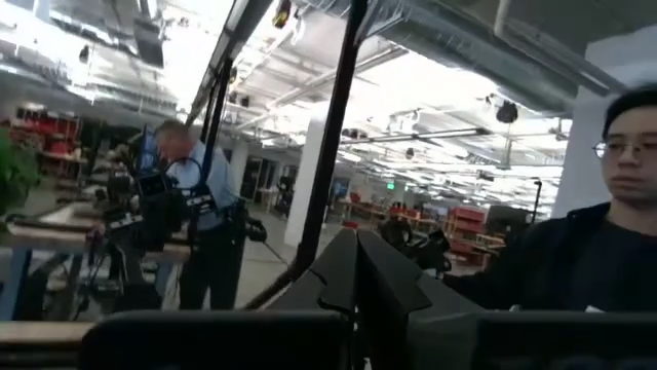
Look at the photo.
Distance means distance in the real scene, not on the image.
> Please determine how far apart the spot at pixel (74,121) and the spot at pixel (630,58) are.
606.2 centimeters
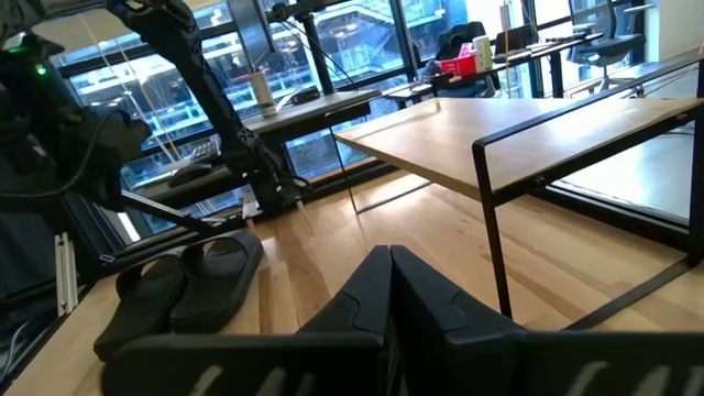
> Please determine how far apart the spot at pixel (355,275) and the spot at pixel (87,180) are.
44.7 centimeters
